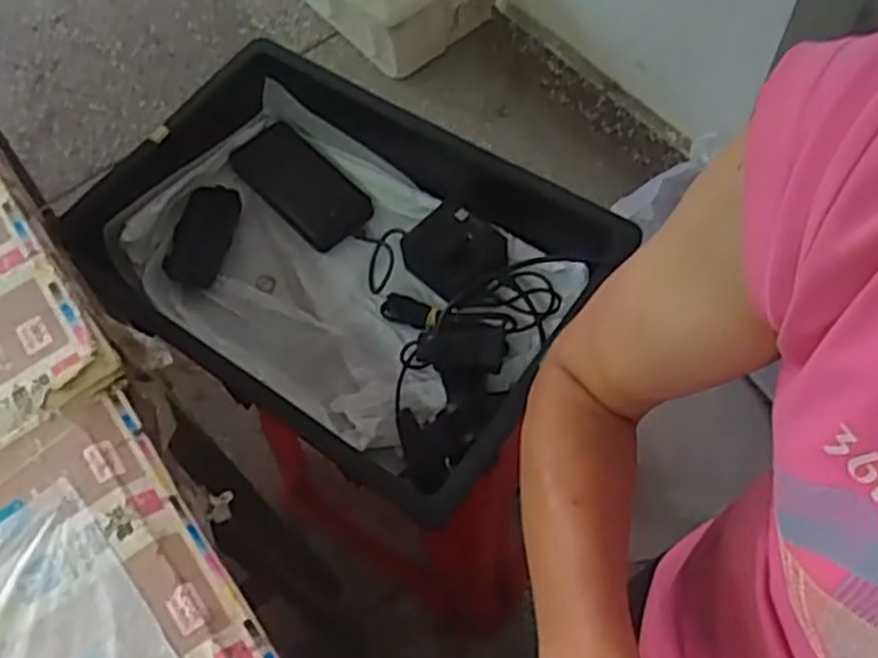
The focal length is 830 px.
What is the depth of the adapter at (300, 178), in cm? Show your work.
Endpoints: (253, 137), (354, 233)
Physical size ≈ 14.3 cm
Size in the image = √((354 - 253)² + (233 - 137)²) = 139 px
Depth = focal length × physical size / size in the image = 830 × 14.3 / 139 = 85.4 cm
